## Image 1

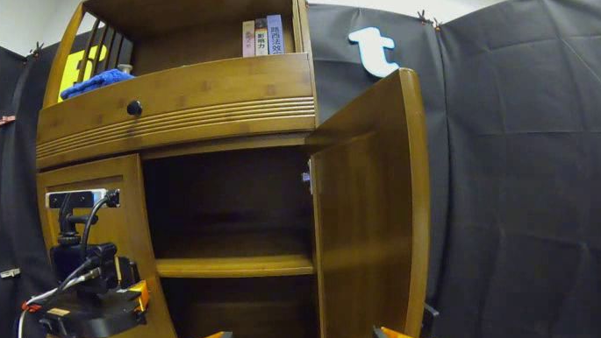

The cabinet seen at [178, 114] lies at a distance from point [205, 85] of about 7cm.
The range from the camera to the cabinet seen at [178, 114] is 41cm.
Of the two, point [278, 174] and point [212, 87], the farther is point [278, 174].
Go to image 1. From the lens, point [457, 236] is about 99cm away.
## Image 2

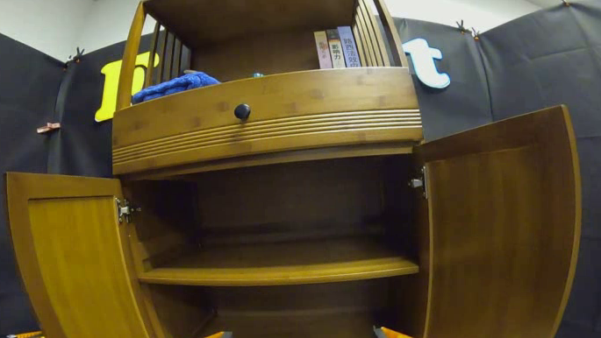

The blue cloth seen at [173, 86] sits 51cm from the camera.
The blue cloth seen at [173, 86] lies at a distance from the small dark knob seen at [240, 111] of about 20cm.
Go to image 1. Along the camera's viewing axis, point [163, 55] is 79cm out.
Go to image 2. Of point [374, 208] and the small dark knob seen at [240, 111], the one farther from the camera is point [374, 208].
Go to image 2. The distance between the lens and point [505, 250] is 22cm.
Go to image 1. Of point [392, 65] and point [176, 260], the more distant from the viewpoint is point [392, 65].
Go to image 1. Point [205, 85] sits 42cm from the camera.
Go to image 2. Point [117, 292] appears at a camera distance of 38cm.
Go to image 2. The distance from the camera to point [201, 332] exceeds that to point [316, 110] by 22cm.
